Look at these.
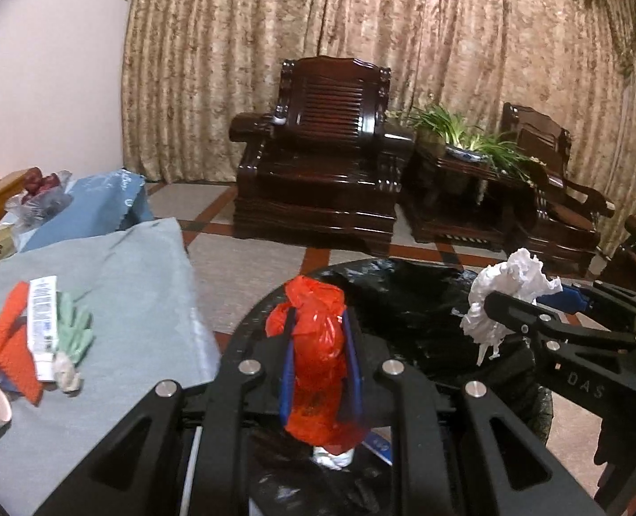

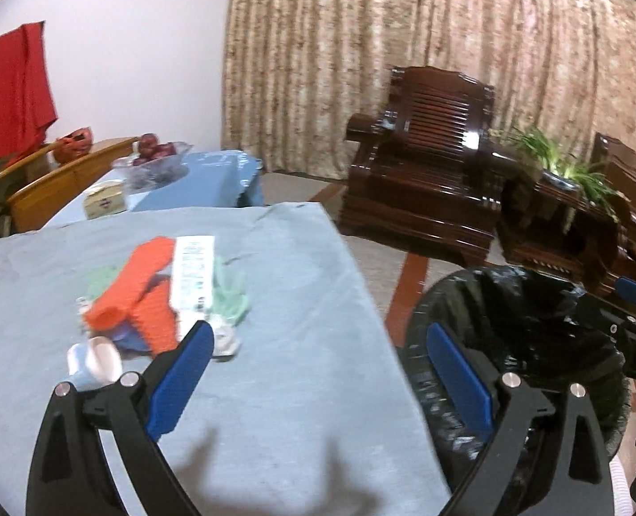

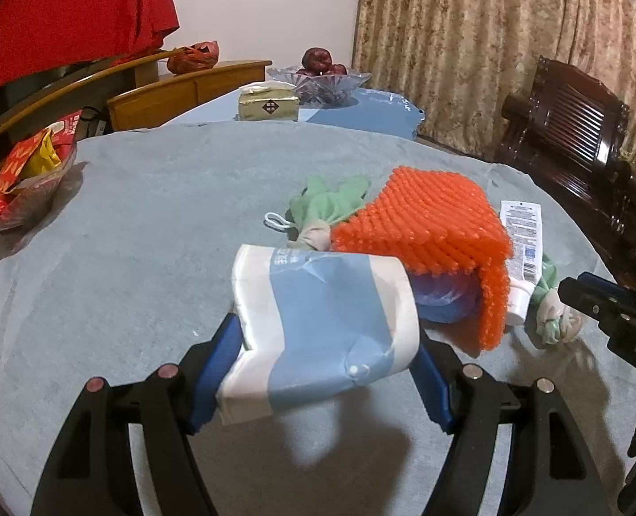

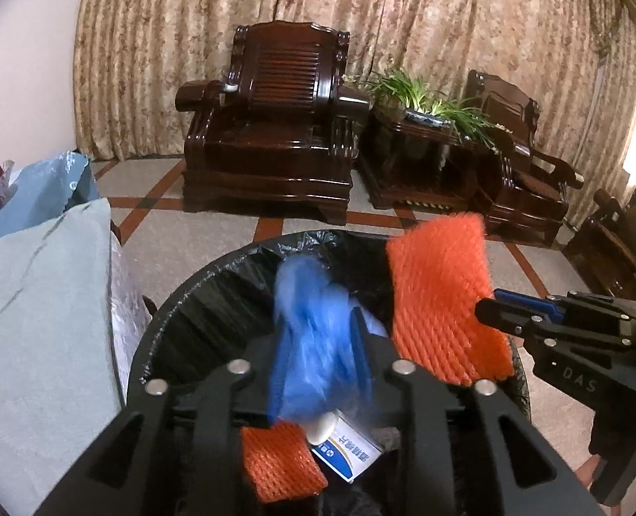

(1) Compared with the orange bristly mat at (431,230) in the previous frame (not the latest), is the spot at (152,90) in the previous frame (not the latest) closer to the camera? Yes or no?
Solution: No.
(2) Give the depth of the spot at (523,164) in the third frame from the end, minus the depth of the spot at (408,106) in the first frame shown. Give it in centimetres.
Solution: -30.4
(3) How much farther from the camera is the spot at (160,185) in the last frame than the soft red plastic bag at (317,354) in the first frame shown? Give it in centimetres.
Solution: 134.5
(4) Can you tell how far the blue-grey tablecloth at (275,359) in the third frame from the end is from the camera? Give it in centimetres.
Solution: 26.3
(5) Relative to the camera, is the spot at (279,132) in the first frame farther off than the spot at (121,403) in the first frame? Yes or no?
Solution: Yes.
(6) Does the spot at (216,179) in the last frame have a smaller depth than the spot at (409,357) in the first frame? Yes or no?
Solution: No.
